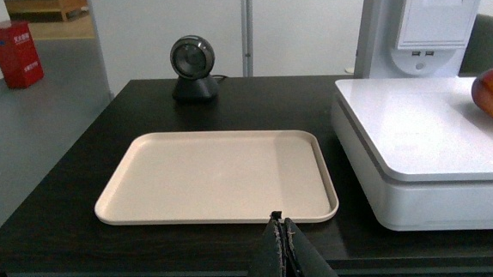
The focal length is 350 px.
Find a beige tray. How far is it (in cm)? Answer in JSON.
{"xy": [209, 176], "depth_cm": 49.5}
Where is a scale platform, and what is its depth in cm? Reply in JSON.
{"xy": [415, 177], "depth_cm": 34.0}
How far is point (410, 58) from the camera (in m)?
0.62
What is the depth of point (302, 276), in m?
0.07
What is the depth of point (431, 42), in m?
0.58
